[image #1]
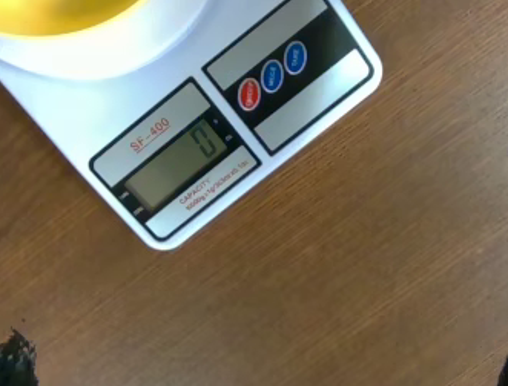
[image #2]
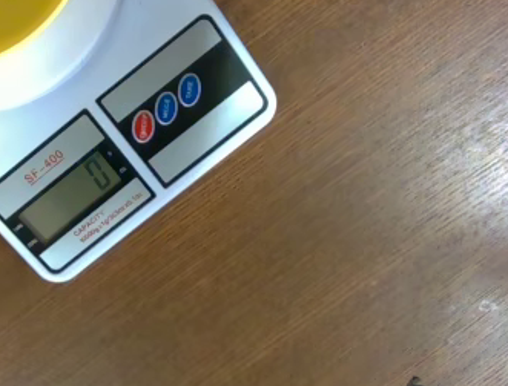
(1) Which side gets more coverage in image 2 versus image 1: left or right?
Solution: right
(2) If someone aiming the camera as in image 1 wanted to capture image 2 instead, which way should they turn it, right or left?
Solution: right
